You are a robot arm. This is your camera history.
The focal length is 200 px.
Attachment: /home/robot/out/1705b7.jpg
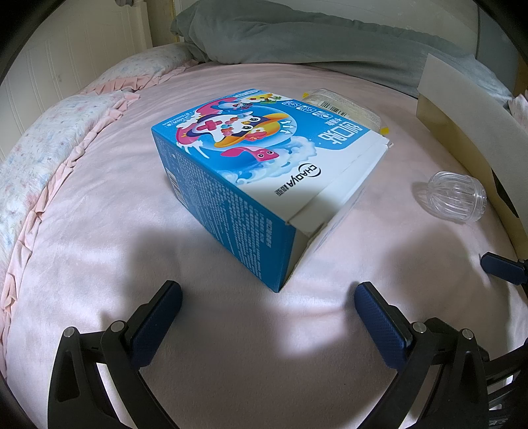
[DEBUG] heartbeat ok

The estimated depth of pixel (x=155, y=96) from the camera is 32.4 centimeters.
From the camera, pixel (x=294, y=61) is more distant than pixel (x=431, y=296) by 29.6 centimeters.
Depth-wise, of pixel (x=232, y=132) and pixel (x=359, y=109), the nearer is pixel (x=232, y=132).
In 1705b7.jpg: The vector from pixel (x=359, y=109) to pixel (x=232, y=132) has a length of 15.2 centimeters.
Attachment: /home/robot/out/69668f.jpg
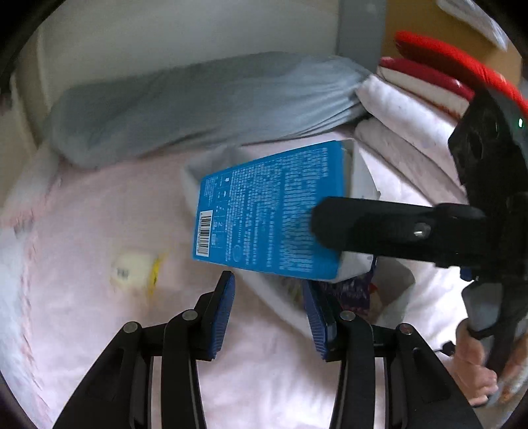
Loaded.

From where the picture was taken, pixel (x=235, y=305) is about 25.8 centimeters away.
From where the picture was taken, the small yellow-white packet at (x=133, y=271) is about 27.8 centimeters away.
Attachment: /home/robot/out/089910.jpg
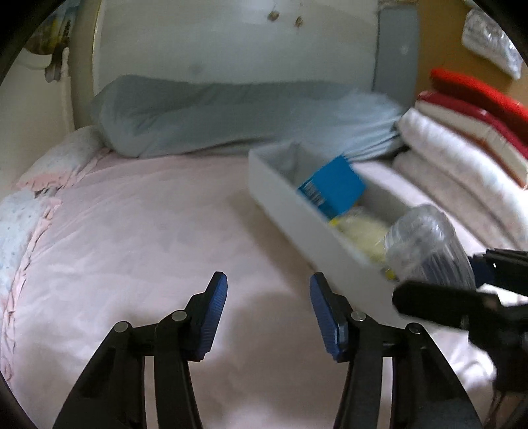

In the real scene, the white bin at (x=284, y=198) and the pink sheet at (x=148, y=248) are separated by 21.1 centimeters, point to point.
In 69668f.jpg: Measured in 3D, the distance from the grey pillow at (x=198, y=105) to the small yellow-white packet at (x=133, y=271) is 43.0 centimeters.
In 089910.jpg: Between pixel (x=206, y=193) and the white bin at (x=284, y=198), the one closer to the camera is the white bin at (x=284, y=198).
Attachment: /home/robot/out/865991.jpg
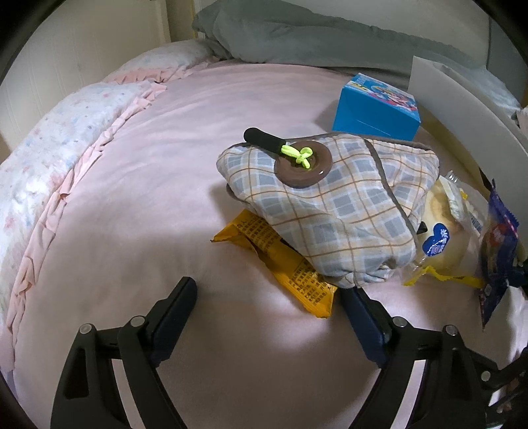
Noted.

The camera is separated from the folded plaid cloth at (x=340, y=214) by 7.9 centimeters.
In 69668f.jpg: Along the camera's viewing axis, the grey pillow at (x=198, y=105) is 45.0 centimeters out.
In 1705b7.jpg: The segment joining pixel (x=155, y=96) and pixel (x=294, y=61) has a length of 34.6 centimeters.
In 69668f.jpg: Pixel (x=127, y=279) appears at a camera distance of 26.7 centimeters.
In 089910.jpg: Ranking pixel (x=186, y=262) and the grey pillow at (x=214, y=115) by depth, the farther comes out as the grey pillow at (x=214, y=115).
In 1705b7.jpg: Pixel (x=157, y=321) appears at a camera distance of 7.4 centimeters.
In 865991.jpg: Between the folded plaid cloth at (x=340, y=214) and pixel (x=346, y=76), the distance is 50.4 centimeters.
